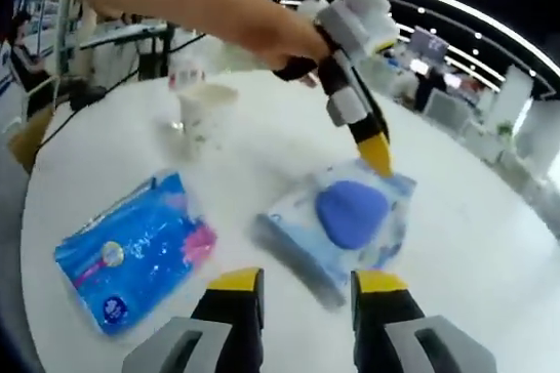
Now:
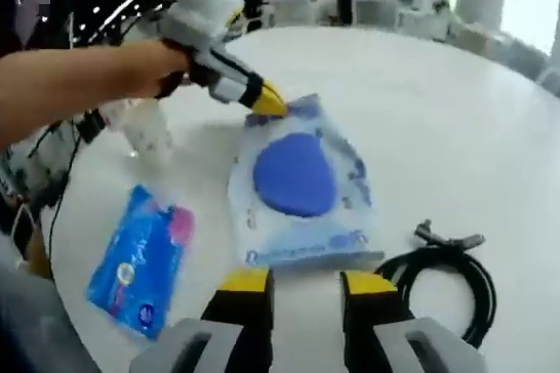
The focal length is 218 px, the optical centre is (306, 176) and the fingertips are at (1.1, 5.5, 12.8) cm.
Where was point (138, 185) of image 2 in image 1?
[176, 172]
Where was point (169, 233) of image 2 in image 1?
[183, 241]
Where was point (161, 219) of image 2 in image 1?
[180, 224]
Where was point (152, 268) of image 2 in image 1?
[145, 268]
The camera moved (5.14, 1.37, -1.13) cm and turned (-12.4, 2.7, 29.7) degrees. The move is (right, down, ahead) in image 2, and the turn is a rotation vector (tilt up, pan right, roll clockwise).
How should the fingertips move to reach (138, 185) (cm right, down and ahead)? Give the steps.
In image 1: (176, 172)
Lens distortion: too large to triangulate
Depth ≈ 16.9 cm
Right of the camera ≈ -16.5 cm
Down from the camera ≈ 0.9 cm
Offset = (right, down, depth) - fingertips = (-16.5, 0.9, 16.9) - (1.1, 5.5, 12.8) = (-17.6, -4.6, 4.1) cm
Between the fingers? no
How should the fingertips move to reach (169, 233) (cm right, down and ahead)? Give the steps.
In image 1: (183, 241)
Lens distortion: too large to triangulate
Depth ≈ 16.7 cm
Right of the camera ≈ -12.5 cm
Down from the camera ≈ 5.2 cm
Offset = (right, down, depth) - fingertips = (-12.5, 5.2, 16.7) - (1.1, 5.5, 12.8) = (-13.6, -0.3, 3.9) cm
Between the fingers? no
